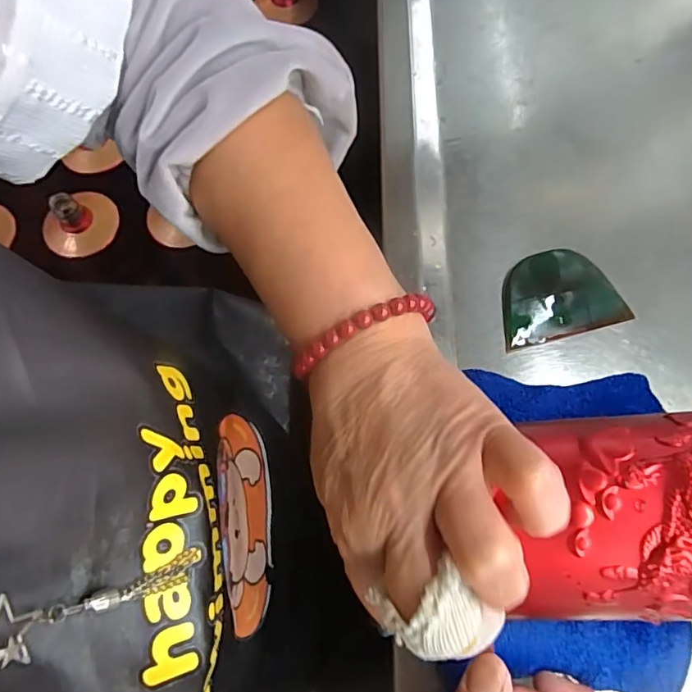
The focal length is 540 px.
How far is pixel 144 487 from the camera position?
0.197 m

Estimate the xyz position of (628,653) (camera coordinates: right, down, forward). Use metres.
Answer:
(0.131, 0.142, 0.236)

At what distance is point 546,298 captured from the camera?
0.346m

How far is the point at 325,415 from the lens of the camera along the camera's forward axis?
220 millimetres

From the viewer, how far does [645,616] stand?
0.198 meters

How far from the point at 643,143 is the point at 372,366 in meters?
0.643

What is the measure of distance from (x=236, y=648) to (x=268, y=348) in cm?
25.5

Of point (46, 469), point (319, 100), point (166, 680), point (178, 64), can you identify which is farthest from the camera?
point (319, 100)

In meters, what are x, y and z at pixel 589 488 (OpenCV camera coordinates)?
(0.091, 0.053, 0.194)

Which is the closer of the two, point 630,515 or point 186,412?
point 630,515

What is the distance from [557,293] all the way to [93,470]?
28.6 cm

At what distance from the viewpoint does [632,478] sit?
0.192m

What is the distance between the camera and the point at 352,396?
21.7 cm

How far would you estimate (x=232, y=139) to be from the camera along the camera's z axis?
237 mm

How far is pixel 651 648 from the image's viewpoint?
9.36 inches

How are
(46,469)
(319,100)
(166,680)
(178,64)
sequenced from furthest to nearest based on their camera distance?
(319,100) > (178,64) > (166,680) > (46,469)

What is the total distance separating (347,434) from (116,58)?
0.596 ft

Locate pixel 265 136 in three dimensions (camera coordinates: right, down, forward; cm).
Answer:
(-3.3, -8.9, 24.0)

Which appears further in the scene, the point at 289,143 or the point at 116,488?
the point at 289,143

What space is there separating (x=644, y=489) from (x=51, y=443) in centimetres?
20.2

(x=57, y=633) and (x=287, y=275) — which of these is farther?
(x=287, y=275)

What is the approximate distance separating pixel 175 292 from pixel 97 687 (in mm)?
318

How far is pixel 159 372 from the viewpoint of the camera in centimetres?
24.2
